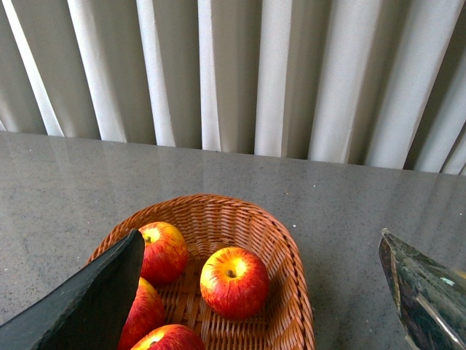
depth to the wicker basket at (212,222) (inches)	16.5
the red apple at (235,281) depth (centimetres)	28.2
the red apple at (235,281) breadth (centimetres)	6.9
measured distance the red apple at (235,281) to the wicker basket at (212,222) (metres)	0.146
